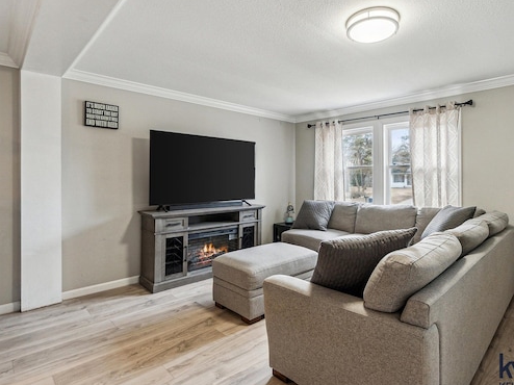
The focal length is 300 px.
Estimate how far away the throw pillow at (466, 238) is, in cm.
202.3
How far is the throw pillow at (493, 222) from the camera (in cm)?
271.4
